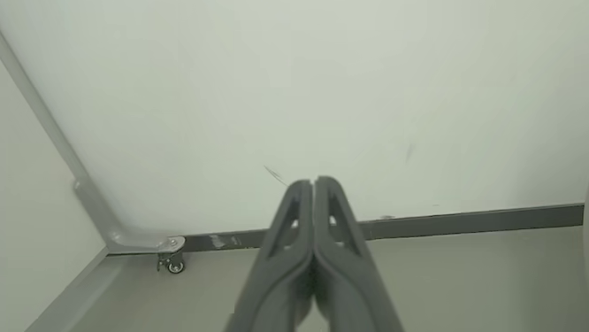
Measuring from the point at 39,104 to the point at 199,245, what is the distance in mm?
432

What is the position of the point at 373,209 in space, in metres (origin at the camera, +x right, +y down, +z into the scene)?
(0.144, 0.079, 0.795)

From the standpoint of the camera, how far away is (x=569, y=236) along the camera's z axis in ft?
2.271

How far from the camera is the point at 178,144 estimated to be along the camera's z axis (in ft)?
2.741

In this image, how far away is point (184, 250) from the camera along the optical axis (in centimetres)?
98.7

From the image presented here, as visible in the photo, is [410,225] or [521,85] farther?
[410,225]

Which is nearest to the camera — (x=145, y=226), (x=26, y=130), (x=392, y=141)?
(x=392, y=141)

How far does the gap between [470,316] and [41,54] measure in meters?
0.853

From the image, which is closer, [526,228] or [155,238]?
[526,228]

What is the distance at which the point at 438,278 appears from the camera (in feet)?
2.314

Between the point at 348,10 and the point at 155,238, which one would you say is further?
the point at 155,238

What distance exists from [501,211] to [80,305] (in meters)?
0.837

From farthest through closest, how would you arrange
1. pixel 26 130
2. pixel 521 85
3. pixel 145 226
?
pixel 145 226
pixel 26 130
pixel 521 85

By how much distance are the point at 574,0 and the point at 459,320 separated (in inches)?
17.51

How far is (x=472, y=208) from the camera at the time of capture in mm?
740

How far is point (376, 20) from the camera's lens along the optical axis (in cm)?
61.5

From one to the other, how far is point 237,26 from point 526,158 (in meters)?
0.481

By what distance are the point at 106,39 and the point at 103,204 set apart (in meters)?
0.377

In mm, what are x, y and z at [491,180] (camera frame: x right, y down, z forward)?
(314, 23, 703)

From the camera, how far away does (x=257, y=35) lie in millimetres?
676

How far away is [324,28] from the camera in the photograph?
0.641 metres

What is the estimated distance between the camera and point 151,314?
0.851 meters

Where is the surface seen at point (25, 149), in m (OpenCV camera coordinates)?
(-0.509, -0.031, 0.828)
